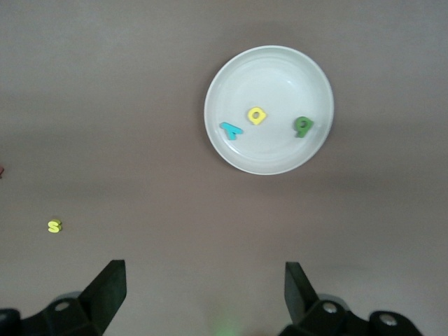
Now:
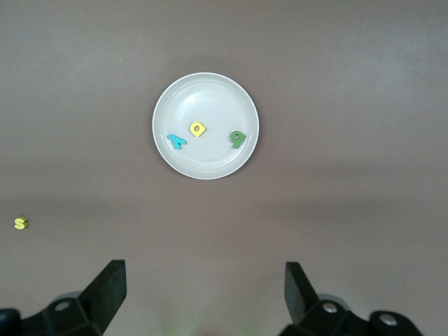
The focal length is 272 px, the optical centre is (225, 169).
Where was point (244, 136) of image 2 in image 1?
[312, 122]
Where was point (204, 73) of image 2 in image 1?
[269, 46]
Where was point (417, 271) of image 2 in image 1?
out of view
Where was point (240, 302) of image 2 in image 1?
hidden
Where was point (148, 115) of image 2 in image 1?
[198, 100]
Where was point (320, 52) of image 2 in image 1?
[413, 15]
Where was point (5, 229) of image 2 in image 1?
[37, 232]
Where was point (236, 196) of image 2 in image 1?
[298, 191]
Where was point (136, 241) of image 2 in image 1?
[182, 243]
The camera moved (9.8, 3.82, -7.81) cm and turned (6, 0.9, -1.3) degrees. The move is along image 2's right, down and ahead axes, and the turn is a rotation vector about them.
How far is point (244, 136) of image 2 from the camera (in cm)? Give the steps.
Match in image 1: (312, 122)
Lens distortion: small
With the camera's turn undone = (312, 122) rotated by (-6, -0.9, 1.3) degrees = (307, 153)
Shift in x = 307 - 244 = 63 px
Pixels from centre = 307 - 225 = 82 px
Depth = (focal length * move right - pixels from centre * move ahead) / shift = (272 * 9.8 - 82 * (-7.81)) / 63 = (2665.6 - (-640.42)) / 63 = 3306.02 / 63 = 52.5 cm
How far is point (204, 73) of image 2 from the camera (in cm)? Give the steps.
Match in image 1: (269, 46)
Lens distortion: small
With the camera's turn undone = (269, 46) rotated by (-6, -0.9, 1.3) degrees = (265, 80)
Shift in x = 265 - 204 = 61 px
Pixels from centre = 265 - 225 = 40 px
Depth = (focal length * move right - pixels from centre * move ahead) / shift = (272 * 9.8 - 40 * (-7.81)) / 61 = (2665.6 - (-312.4)) / 61 = 2978 / 61 = 48.8 cm
